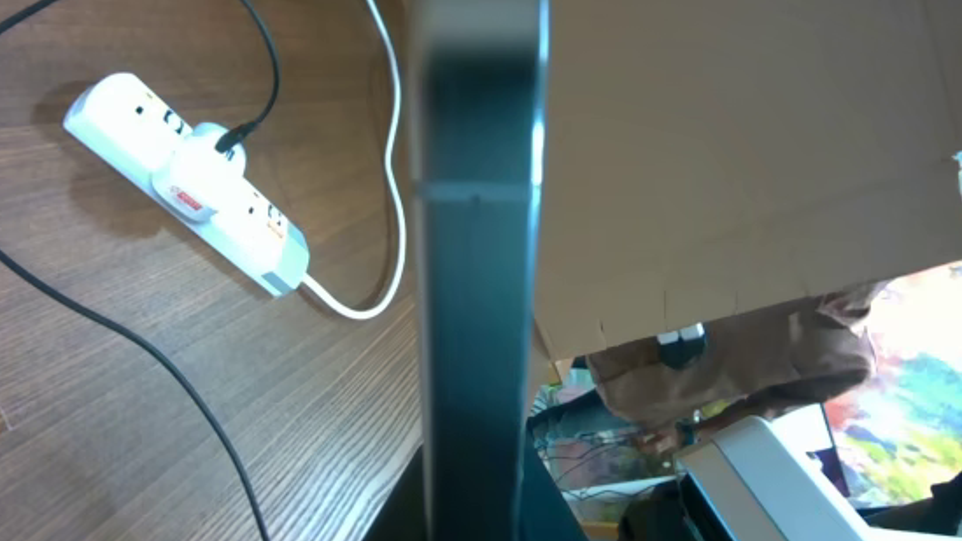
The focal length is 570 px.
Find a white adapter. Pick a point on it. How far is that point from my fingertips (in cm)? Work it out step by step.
Where the fingertips would meet: pixel (473, 472), depth ≈ 9.5 cm
White adapter: pixel (160, 149), depth ≈ 40.2 cm
Forward = object depth − fingertip depth = 40.2 − 9.5 = 30.7 cm
Right of the fingertips ≈ -22.6 cm
Down from the fingertips ≈ -12.1 cm
Straight-line distance = √(forward² + right² + down²) = √(30.7² + (-22.6)² + (-12.1)²) = 40.0 cm
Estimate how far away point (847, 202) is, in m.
0.81
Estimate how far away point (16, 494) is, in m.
0.30
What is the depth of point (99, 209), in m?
0.38
